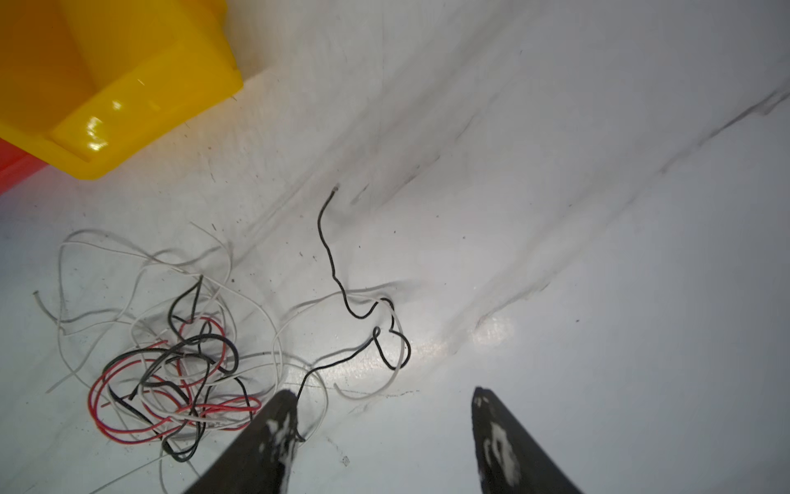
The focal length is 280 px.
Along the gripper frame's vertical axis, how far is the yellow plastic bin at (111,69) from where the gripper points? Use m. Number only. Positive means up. 0.11
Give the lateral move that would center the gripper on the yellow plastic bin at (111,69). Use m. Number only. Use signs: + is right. -0.19
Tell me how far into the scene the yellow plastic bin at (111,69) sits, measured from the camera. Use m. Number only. 0.19
